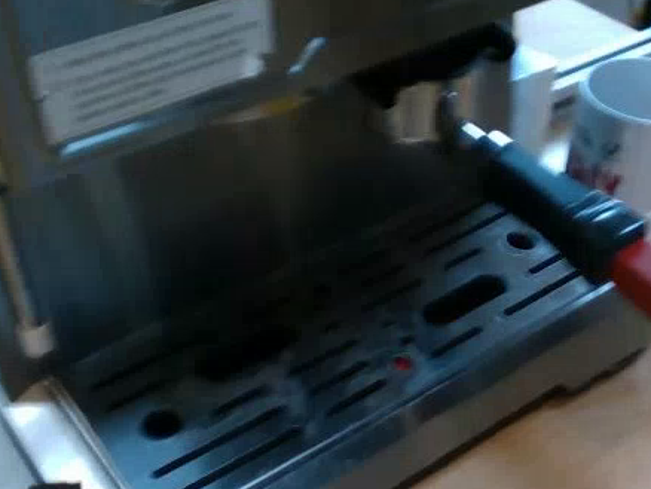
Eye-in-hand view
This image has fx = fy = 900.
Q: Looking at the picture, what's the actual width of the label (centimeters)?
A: 2.4
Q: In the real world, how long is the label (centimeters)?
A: 7.0
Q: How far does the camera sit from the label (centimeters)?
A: 24.3
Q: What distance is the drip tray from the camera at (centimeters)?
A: 42.4
